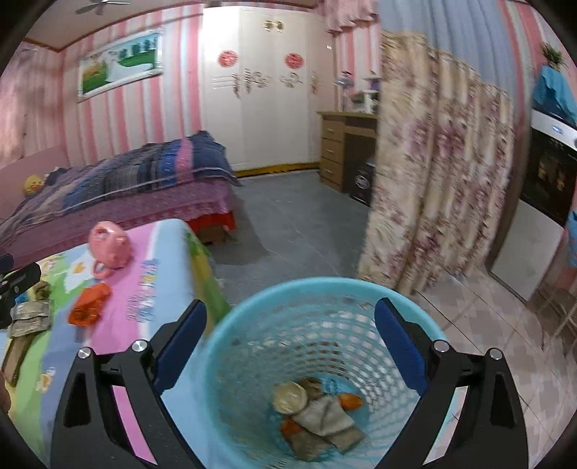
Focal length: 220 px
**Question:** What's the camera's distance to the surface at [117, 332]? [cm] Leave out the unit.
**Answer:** 20.2

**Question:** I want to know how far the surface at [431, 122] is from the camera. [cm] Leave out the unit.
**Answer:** 44.4

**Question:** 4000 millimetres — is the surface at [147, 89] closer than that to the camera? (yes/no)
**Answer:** Yes.

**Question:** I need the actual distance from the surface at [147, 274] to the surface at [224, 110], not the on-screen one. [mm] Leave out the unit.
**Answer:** 2267

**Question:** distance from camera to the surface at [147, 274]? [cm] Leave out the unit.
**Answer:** 29.8

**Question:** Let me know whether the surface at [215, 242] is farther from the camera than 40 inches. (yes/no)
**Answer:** Yes.

